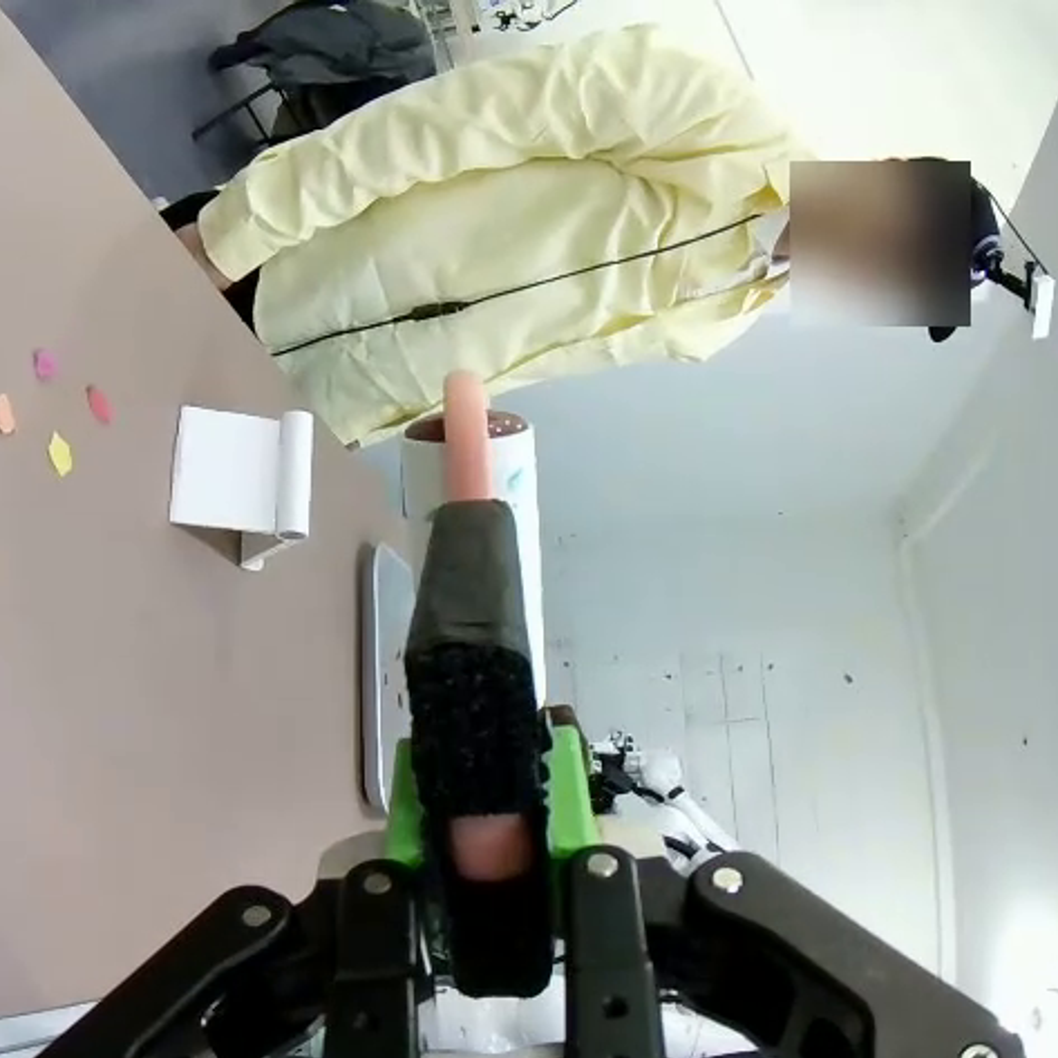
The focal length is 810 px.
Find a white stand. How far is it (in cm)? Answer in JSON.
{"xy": [240, 464], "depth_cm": 64.1}
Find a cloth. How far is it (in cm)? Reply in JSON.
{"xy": [517, 168], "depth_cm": 83.2}
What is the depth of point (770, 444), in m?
3.47
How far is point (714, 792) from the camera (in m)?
3.84
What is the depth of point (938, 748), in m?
3.48
